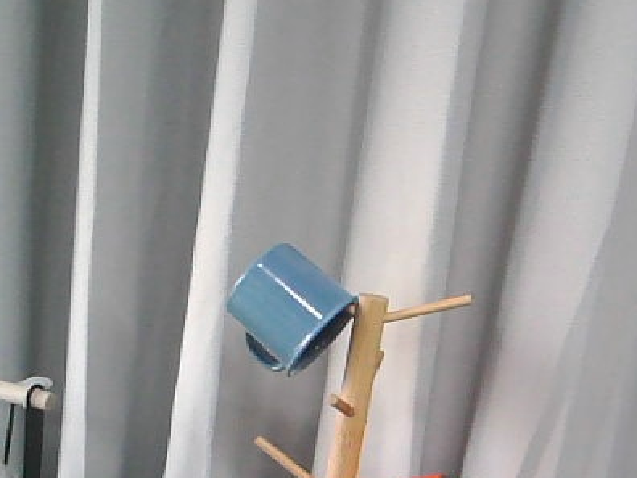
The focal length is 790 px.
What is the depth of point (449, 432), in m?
0.708
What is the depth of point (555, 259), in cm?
62.8
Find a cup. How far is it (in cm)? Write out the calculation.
Location: (293, 309)
Endpoints: (242, 275), (327, 344)
Size in the image = sqrt((327 - 242)^2 + (344 - 275)^2) = 109 px
Physical size ≈ 7.6 cm
Distance from the camera = focal length * physical size / size in the image = 790 * 7.6 / 109 = 55.1 cm
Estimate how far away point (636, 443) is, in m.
0.675
